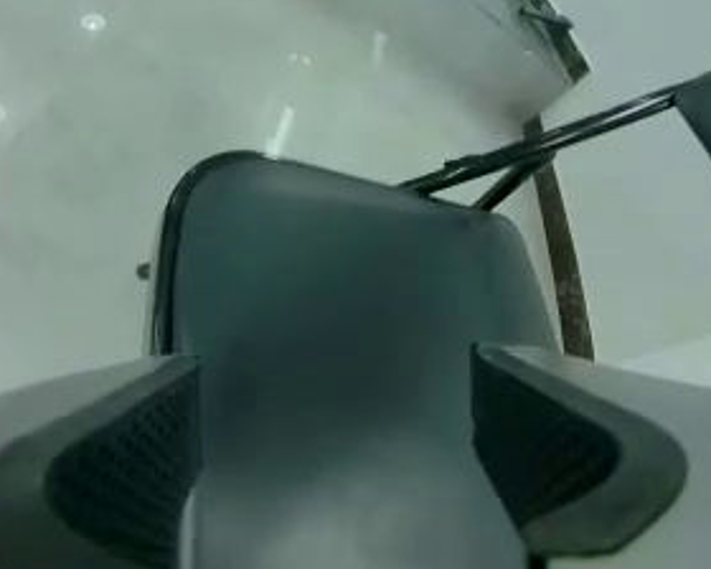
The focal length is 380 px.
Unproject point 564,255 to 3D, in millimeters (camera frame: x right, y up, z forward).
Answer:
(680, 68, 1183)

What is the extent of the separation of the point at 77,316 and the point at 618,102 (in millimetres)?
1596

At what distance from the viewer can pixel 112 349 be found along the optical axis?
0.523 m

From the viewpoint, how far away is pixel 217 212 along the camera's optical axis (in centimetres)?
23.3

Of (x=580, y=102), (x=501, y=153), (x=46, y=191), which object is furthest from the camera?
(x=580, y=102)

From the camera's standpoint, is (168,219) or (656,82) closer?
(168,219)

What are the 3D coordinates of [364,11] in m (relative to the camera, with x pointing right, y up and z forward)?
(0.037, 0.915, 1.079)

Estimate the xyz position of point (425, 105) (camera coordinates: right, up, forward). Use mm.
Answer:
(232, 565, 1129)

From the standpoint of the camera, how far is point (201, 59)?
28.37 inches

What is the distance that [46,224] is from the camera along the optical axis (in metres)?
0.497

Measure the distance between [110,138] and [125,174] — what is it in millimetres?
79

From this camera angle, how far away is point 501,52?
117.3cm

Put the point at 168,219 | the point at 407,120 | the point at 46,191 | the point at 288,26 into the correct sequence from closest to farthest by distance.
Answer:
1. the point at 168,219
2. the point at 46,191
3. the point at 288,26
4. the point at 407,120

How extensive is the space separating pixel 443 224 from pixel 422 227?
0.088 ft

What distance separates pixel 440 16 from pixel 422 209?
1.153m

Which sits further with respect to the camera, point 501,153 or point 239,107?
point 239,107

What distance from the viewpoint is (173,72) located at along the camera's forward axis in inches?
26.56

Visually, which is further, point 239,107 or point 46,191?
point 239,107

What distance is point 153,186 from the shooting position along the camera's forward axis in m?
0.606

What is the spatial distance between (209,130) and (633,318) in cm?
115.6

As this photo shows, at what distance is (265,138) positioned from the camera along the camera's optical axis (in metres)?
0.763

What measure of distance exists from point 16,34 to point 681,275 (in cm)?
163.5

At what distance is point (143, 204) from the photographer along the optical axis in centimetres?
59.1
